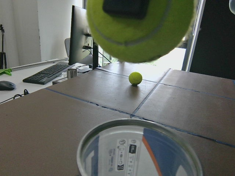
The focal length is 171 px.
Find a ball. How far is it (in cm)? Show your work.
Location: (139, 29)
Opposite edges: (90, 31), (187, 31)
Span in the image = 187 - 90 = 97 px
Real span ≈ 6.8 cm
Distance = focal length × real span / span in the image = 171 × 6.8 / 97 = 12.0 cm
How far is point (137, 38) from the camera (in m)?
0.12
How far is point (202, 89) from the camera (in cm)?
87.6
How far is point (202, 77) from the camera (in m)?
1.10
